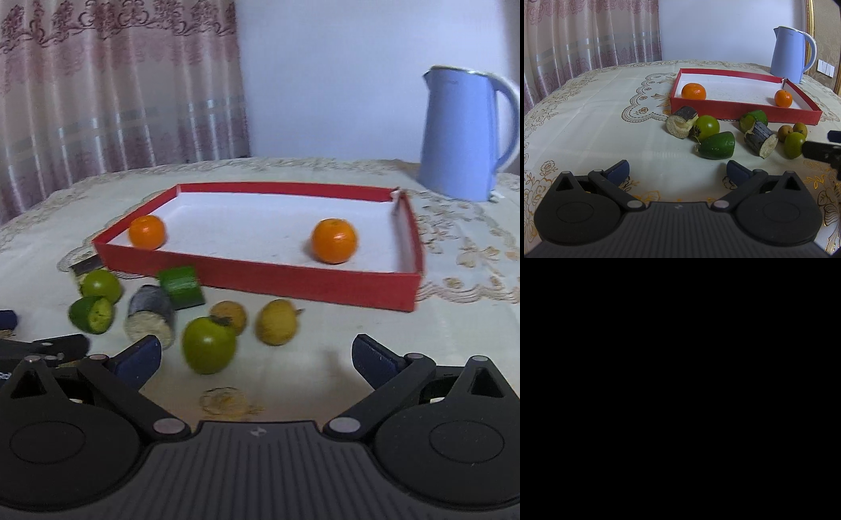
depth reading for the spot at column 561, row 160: 15.1 cm
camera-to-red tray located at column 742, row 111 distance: 20.8 cm
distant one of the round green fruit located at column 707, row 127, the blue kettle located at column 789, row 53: The blue kettle
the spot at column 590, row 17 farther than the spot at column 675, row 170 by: 42.8 cm
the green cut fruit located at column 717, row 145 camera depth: 14.8 cm
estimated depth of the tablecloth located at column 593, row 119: 23.3 cm
